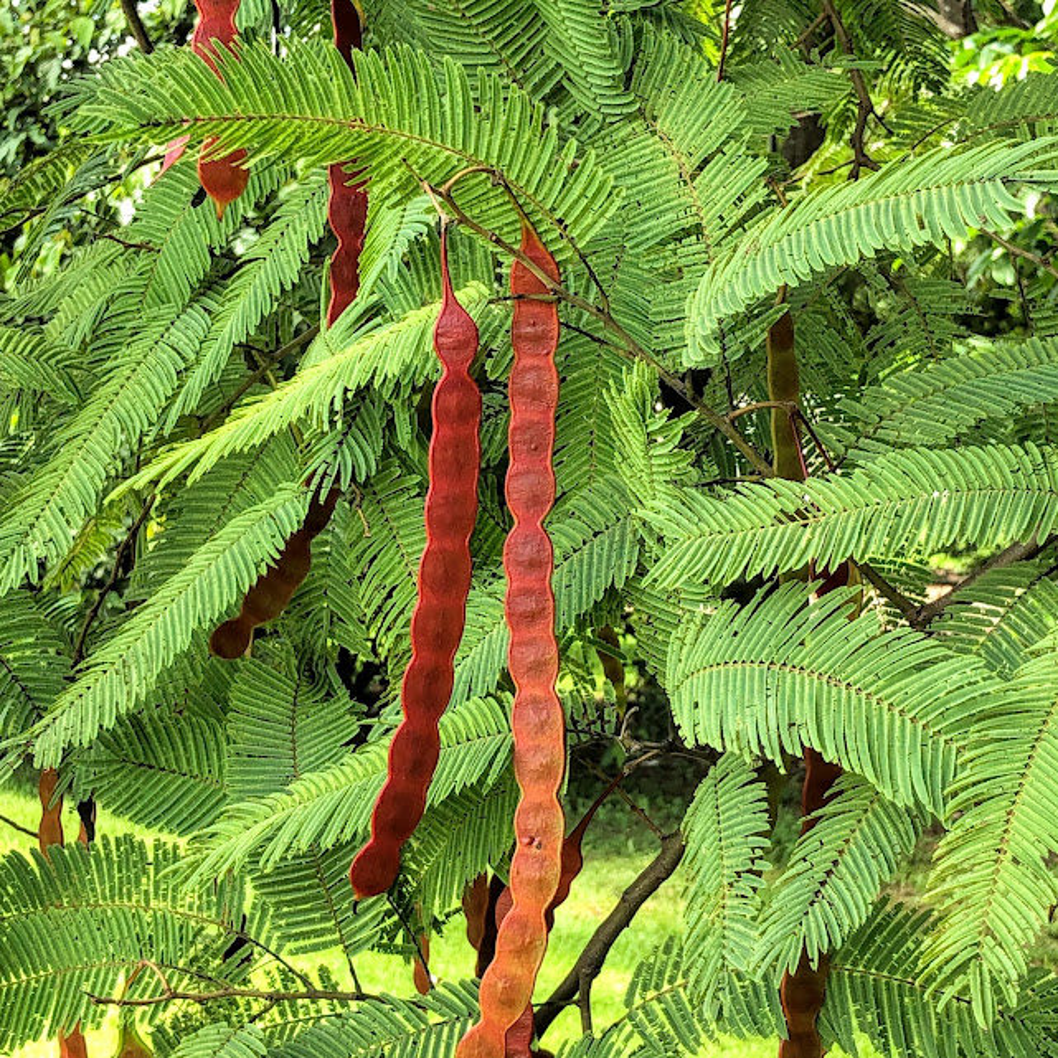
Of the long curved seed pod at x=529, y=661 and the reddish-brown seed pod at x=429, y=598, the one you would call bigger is the long curved seed pod.
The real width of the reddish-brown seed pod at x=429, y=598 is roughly 0.9cm.
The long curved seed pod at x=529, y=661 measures 0.9cm across.
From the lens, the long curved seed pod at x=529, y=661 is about 43.4cm away.
